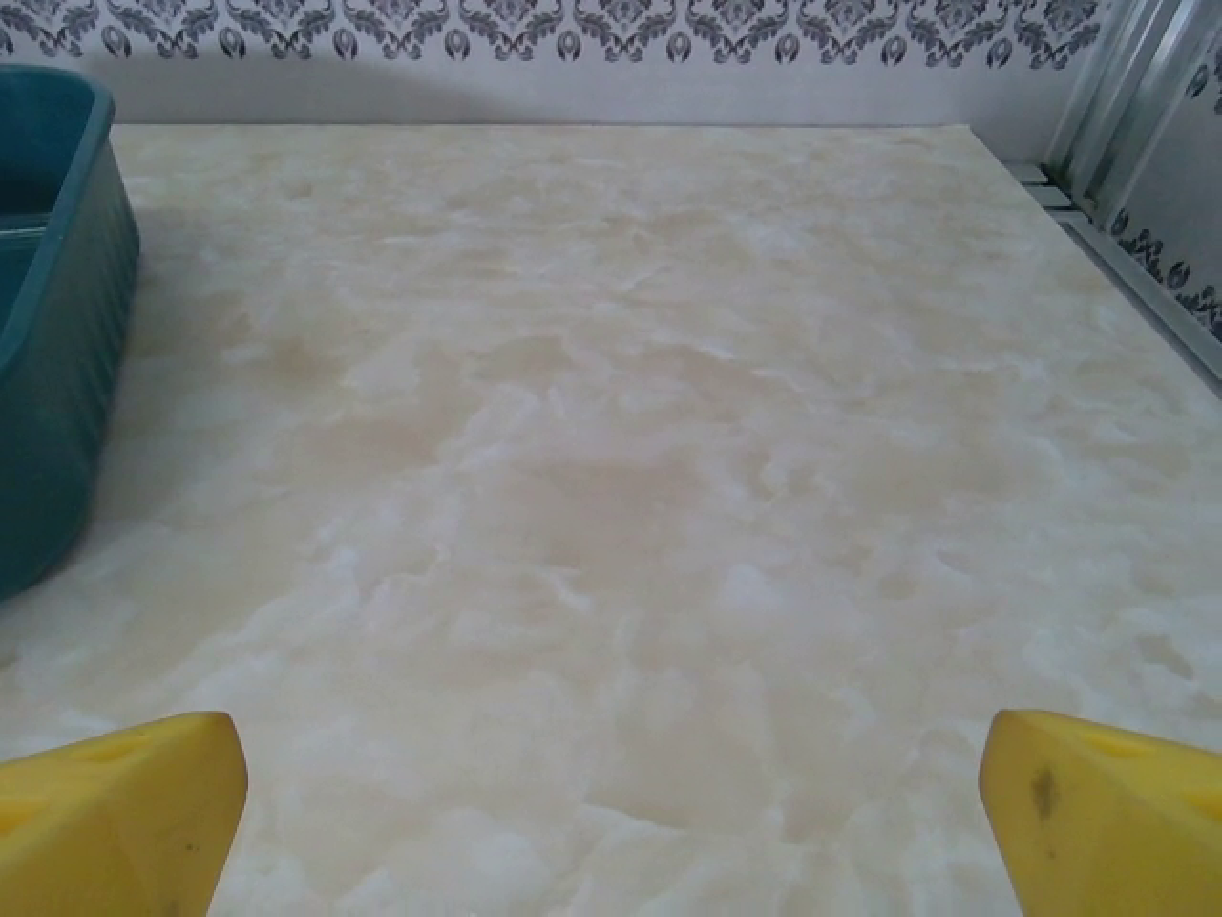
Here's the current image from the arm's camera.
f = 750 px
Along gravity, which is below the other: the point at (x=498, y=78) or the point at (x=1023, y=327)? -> point at (x=1023, y=327)
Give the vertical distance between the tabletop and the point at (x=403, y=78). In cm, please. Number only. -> 2.3
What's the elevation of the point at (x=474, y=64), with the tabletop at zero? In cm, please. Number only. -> 3.1
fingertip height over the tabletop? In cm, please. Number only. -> 8.0
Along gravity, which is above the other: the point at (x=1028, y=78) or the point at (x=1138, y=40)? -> point at (x=1138, y=40)
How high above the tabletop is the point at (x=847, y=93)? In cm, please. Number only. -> 1.8
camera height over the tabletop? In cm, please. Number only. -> 17.2
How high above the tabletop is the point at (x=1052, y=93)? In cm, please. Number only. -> 2.0
